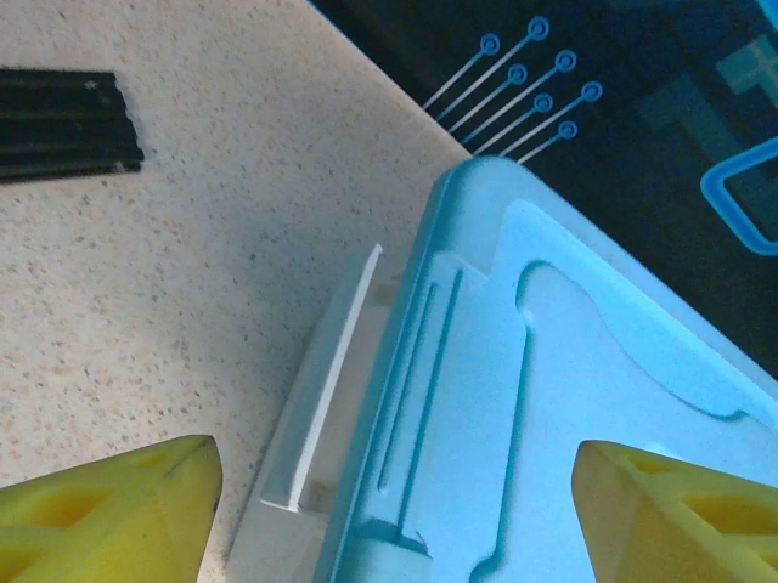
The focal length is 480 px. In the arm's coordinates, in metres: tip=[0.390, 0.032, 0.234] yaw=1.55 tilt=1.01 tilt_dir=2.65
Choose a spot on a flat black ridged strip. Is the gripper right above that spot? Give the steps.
Flat black ridged strip: pixel (61, 122)
Spot straight below the gripper: (165, 471)
Offset right in the image ~ -0.092 m
Offset up in the image ~ 0.186 m
Image right, in the arm's axes = (cos(yaw), sin(yaw)) = (cos(1.55), sin(1.55)) = (0.021, 1.000)
Image up, in the arm's axes = (-sin(yaw), cos(yaw)) = (-1.000, 0.021)
Move = offset right * image right + offset up * image up = -0.092 * (0.021, 1.000) + 0.186 * (-1.000, 0.021) = (-0.188, -0.088) m
Goal = tip + move = (0.390, 0.032) + (-0.188, -0.088) = (0.202, -0.056) m
Distance to move = sqrt((-0.188)**2 + (-0.088)**2) = 0.208 m
Lined up (within 0.02 m)? 0.208 >= 0.02, so no
